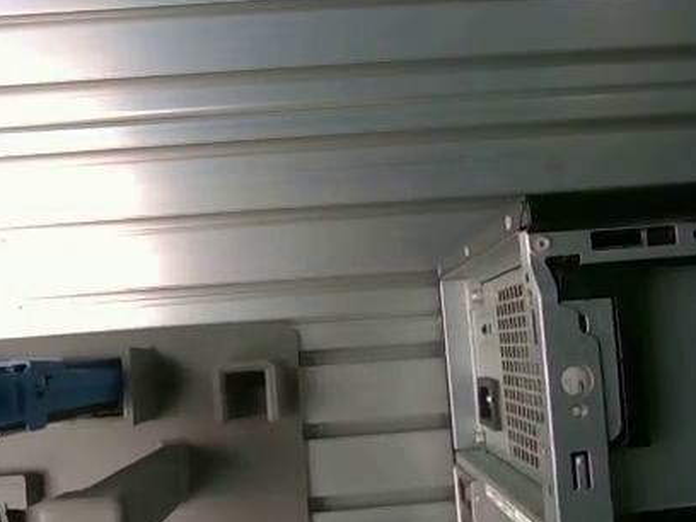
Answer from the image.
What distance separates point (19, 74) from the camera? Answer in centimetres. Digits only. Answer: 38.4
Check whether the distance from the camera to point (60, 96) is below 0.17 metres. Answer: no
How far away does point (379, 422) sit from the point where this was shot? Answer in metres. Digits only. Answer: 0.364
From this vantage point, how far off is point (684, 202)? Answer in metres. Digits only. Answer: 0.210
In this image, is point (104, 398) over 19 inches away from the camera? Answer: no
